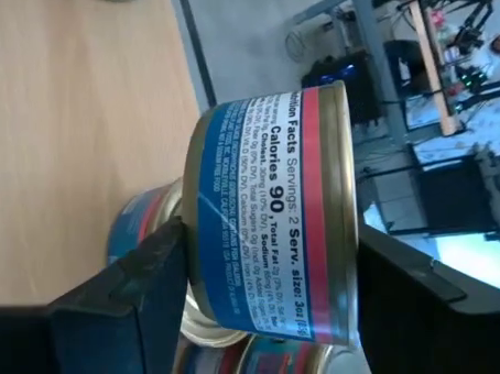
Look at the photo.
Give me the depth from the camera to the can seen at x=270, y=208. 8.3 cm
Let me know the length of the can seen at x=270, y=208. 6.3 cm
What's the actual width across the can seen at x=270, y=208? 4.2 cm
